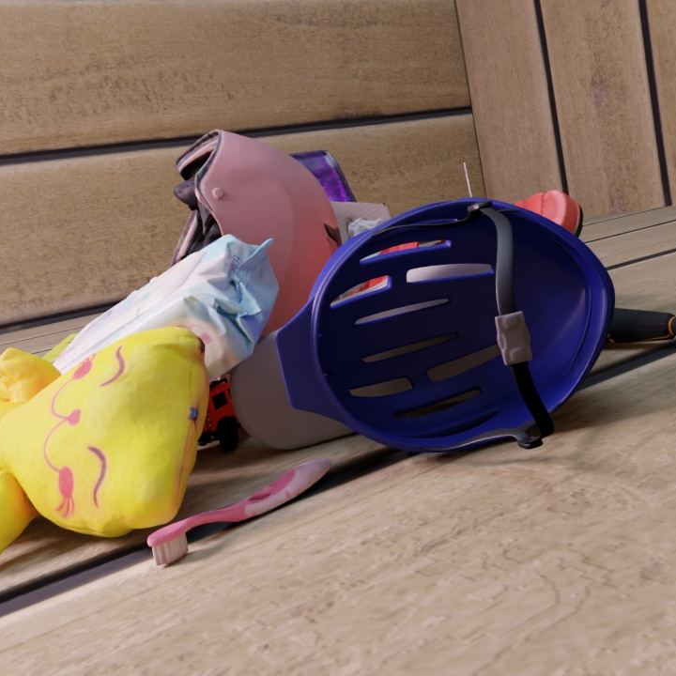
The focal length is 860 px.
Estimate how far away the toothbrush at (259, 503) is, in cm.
46.7
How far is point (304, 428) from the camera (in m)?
0.601
